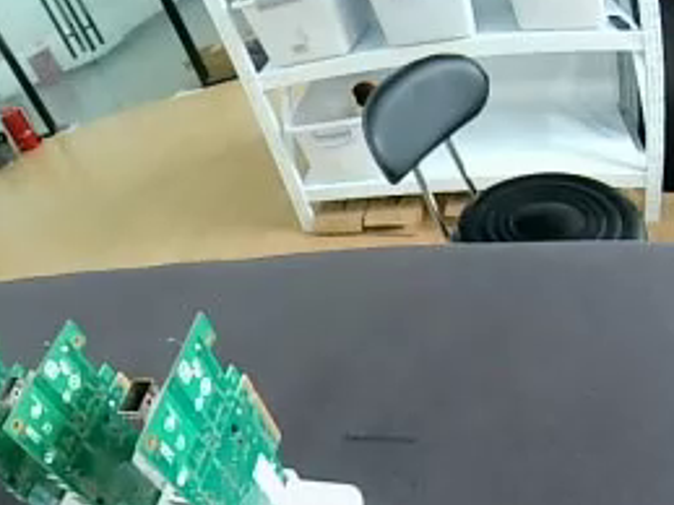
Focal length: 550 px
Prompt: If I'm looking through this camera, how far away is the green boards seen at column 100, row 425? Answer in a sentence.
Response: In camera coordinates, the green boards seen at column 100, row 425 have a depth of 24.4 cm.

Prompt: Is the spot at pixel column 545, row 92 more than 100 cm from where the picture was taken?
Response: yes

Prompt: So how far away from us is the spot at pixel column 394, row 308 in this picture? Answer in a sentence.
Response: The camera sees the spot at pixel column 394, row 308 at a depth of 39.9 cm.

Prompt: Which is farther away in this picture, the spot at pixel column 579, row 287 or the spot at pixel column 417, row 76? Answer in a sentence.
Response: Seen from the camera, of the spot at pixel column 579, row 287 and the spot at pixel column 417, row 76 the further one is the spot at pixel column 417, row 76.

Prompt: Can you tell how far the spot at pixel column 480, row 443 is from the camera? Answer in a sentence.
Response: The depth at the spot at pixel column 480, row 443 is 29.4 cm.

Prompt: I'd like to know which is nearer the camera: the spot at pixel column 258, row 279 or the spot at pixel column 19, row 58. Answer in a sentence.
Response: Between the spot at pixel column 258, row 279 and the spot at pixel column 19, row 58, the one that comes first in depth is the spot at pixel column 258, row 279.

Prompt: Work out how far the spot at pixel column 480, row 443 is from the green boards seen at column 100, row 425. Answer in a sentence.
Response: Measured point to point, the spot at pixel column 480, row 443 and the green boards seen at column 100, row 425 are 20.8 cm apart.

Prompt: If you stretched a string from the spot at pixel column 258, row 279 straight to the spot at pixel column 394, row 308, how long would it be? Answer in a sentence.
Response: The distance separating the spot at pixel column 258, row 279 and the spot at pixel column 394, row 308 is roughly 13.1 cm.

